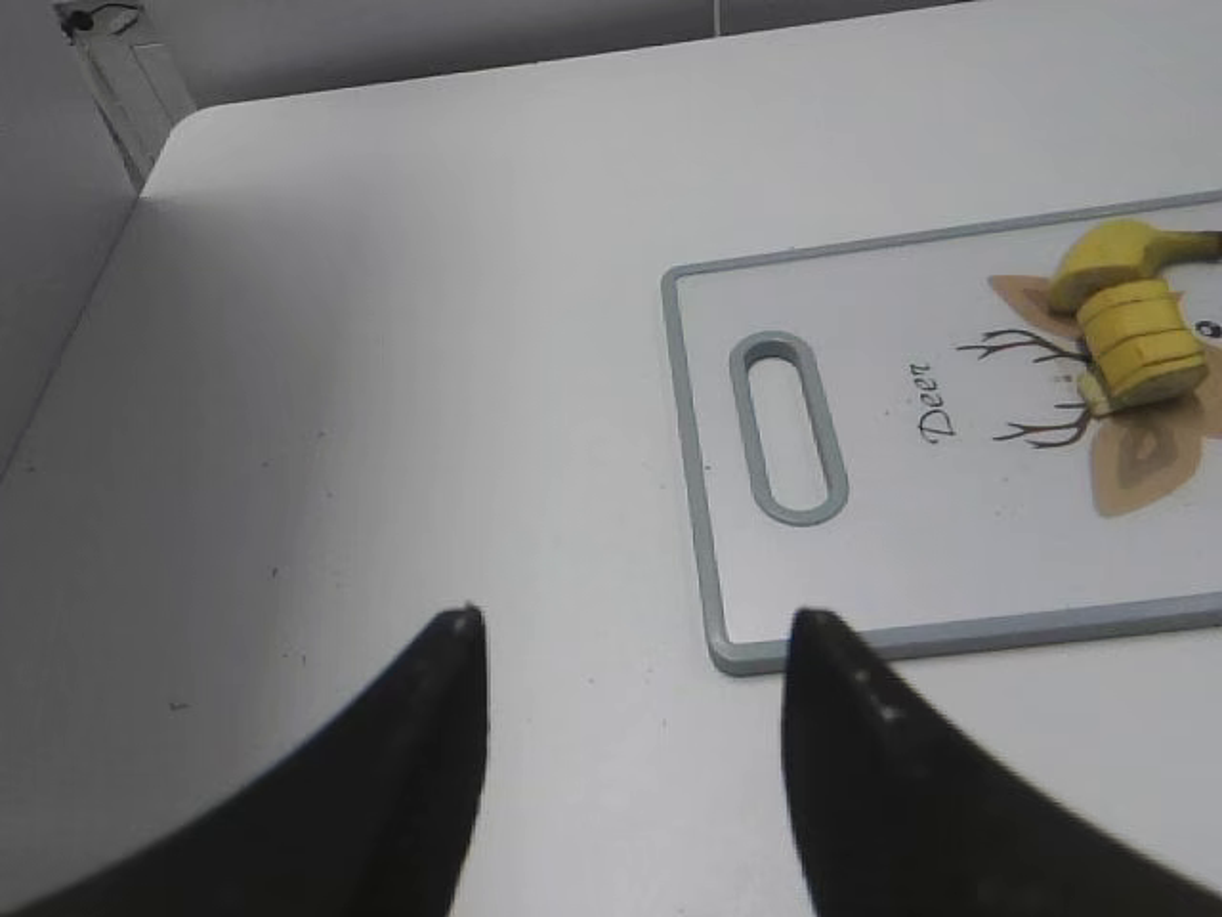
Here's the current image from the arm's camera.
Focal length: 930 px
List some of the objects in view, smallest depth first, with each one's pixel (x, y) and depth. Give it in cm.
white cutting board: [948, 530], 37.3 cm
yellow banana: [1112, 253], 41.7 cm

